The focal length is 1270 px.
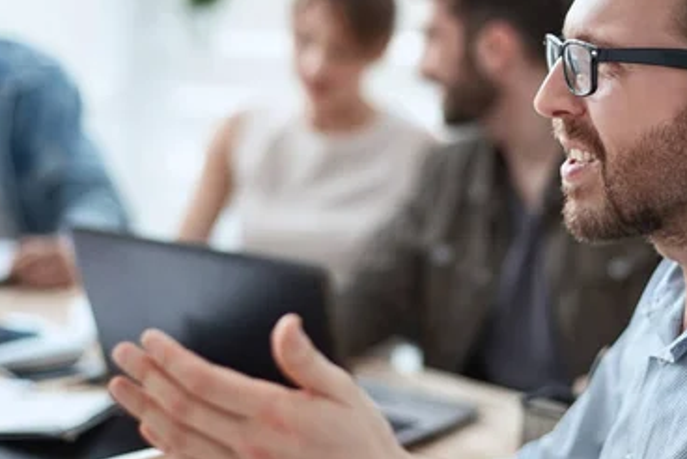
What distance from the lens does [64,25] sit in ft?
13.5

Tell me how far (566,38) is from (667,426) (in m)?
0.38

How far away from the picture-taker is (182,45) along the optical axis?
427 centimetres

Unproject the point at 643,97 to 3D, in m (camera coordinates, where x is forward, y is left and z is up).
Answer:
(1.15, -0.27, 0.12)

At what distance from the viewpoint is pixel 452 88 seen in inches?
99.7

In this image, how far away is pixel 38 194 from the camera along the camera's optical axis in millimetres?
2895

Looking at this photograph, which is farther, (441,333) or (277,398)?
(441,333)

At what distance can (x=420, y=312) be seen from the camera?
2491mm

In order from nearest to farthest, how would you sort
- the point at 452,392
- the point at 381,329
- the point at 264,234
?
the point at 452,392 → the point at 381,329 → the point at 264,234

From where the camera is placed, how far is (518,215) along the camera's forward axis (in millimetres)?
2399

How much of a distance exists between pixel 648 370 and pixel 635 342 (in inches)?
4.6

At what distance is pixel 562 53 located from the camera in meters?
1.21

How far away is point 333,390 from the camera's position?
95 cm

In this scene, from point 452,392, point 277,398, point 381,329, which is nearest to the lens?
point 277,398

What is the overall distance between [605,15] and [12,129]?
1.95 metres

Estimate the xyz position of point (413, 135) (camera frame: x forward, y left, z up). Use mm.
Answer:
(2784, -154, 207)

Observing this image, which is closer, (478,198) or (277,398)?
(277,398)

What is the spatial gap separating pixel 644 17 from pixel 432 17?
1428 mm

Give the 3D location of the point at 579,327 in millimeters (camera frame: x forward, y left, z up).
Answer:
(2274, -423, -175)

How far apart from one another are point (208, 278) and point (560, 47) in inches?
20.7

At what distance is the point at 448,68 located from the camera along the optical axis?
253 centimetres

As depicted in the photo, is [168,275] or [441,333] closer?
[168,275]

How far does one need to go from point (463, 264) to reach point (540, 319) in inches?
7.3
